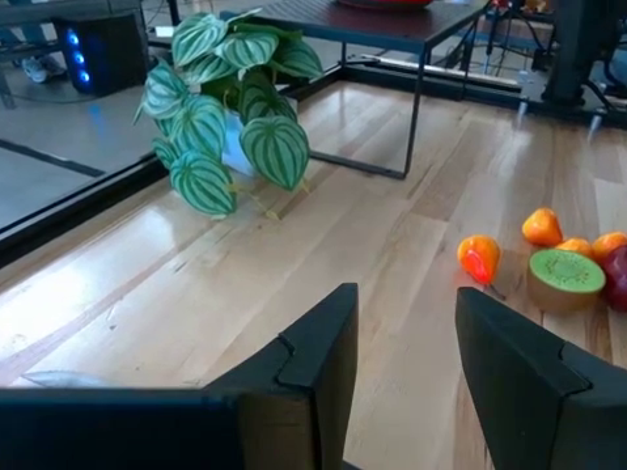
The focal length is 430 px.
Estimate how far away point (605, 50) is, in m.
0.595
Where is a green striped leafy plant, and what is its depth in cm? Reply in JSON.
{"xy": [234, 53], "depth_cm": 35.6}
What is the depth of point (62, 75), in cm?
326.8
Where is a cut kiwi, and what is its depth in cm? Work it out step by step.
Location: (567, 279)
Opposite edges: (528, 280), (604, 280)
Size in pixels = 604 − 528 = 76 px
Actual size ≈ 4.9 cm
Distance from the camera = focal length × actual size ÷ size in pixels = 430 × 4.9 ÷ 76 = 27.7 cm
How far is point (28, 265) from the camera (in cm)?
30.2
